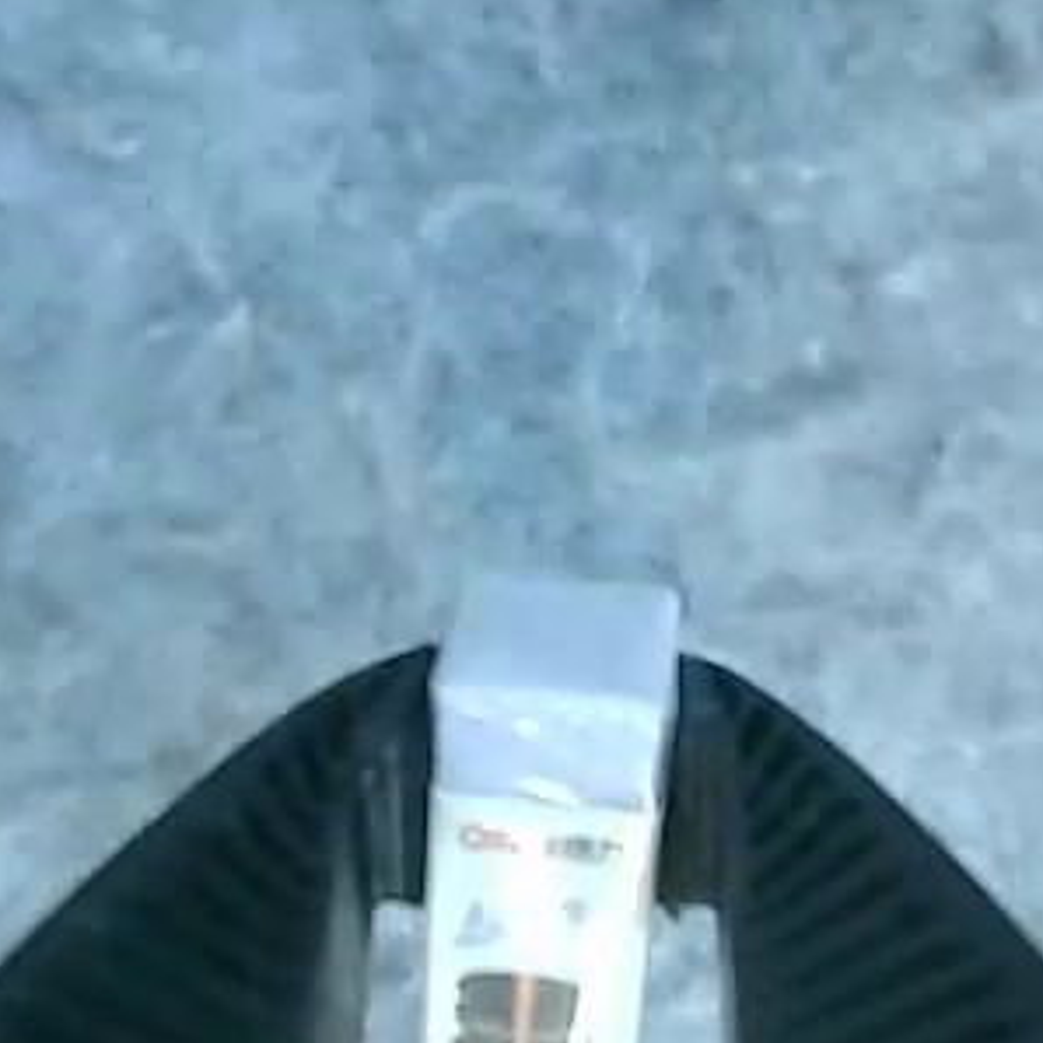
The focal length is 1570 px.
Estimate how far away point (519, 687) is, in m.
0.114
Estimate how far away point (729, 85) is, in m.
0.137
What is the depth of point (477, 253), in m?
0.146
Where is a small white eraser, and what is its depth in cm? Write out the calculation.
Pixel: (533, 831)
Opposite edges: (427, 908), (647, 923)
Size in the image = √((647 − 427)² + (923 − 908)²) = 221 px
Real size ≈ 1.7 cm
Distance = focal length × real size / size in the image = 1570 × 1.7 / 221 = 12.1 cm
